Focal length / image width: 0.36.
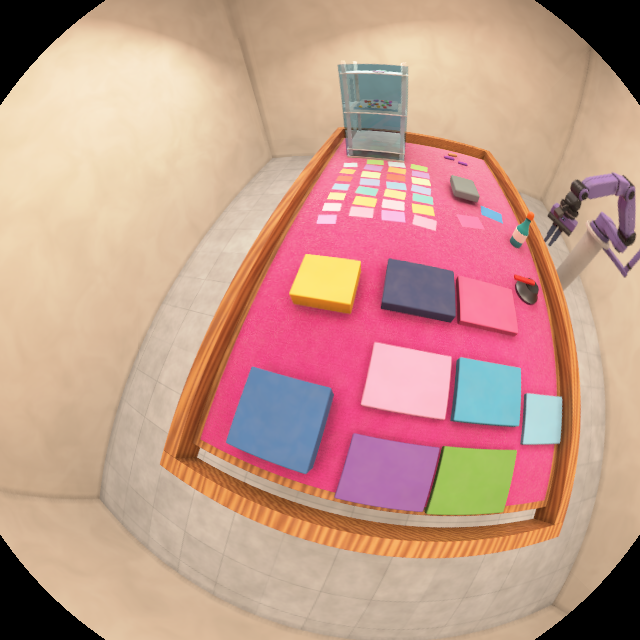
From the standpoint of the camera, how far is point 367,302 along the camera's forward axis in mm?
672

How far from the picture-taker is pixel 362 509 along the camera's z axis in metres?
0.951

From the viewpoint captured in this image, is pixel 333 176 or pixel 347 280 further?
pixel 333 176

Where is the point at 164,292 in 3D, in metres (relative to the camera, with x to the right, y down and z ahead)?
(-1.454, -0.257, 1.825)

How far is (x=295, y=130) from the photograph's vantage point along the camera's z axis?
2.457 metres

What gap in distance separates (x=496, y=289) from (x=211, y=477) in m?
1.009

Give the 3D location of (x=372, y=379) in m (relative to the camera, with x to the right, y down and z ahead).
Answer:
(0.130, 0.147, 0.551)

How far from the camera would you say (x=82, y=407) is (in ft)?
3.340

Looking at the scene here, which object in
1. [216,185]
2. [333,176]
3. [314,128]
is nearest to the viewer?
[333,176]

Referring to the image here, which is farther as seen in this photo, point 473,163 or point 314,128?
point 314,128

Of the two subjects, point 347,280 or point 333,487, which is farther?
point 347,280

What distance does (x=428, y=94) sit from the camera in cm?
153.7

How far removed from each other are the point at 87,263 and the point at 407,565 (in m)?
2.801

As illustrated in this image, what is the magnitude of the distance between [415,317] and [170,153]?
90.62 inches

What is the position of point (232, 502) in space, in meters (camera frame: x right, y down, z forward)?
(-0.208, 0.433, 0.404)

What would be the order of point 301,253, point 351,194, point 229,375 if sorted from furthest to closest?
point 351,194, point 301,253, point 229,375

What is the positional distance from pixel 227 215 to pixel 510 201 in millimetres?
2593

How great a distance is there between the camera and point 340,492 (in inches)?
16.98

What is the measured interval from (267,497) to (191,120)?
278.1 cm

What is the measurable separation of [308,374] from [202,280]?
5.548 ft

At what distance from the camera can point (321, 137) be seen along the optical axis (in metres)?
2.494

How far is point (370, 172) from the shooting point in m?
1.033

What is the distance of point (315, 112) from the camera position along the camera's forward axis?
7.077 feet
